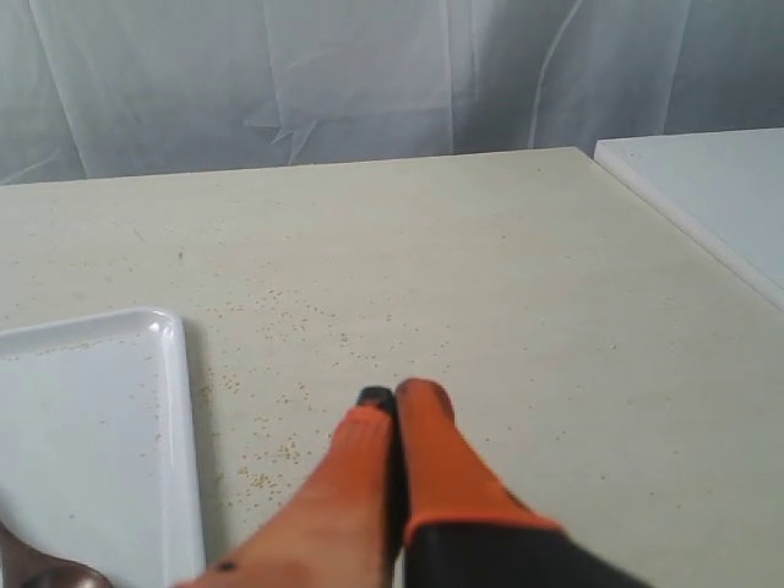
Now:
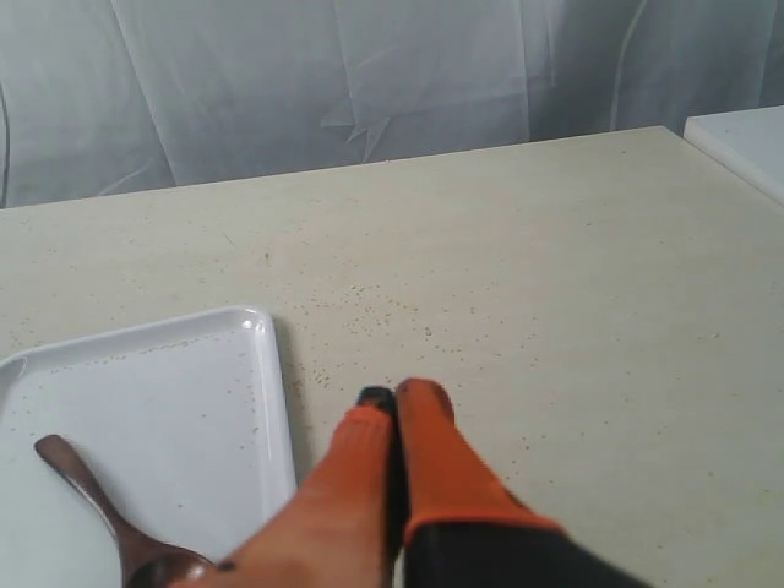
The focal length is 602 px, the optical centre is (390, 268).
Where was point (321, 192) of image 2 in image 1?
[242, 193]
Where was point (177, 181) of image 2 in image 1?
[87, 174]
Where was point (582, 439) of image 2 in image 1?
[487, 445]
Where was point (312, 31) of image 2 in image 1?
[239, 28]
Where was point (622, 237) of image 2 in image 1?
[534, 251]
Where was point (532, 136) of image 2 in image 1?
[455, 149]
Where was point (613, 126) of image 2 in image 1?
[531, 145]
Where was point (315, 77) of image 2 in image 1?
[240, 76]
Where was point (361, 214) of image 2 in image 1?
[283, 218]
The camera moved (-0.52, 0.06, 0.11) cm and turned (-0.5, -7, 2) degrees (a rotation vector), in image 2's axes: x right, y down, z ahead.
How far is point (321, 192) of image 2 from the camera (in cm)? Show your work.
Match in image 1: (242, 193)
Lens distortion: small
With the camera's turn undone = (242, 193) rotated by (0.5, 7, -2) degrees = (315, 193)
Shift in x = 315 - 321 = -6 px, too small to triangulate
Estimated depth ≈ 63.6 cm
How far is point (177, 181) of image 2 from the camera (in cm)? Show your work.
Match in image 1: (87, 174)
Lens distortion: small
With the camera's turn undone = (87, 174) rotated by (0.5, 7, -2) degrees = (171, 182)
Shift in x = 171 - 177 = -6 px, too small to triangulate
Estimated depth ≈ 80.5 cm
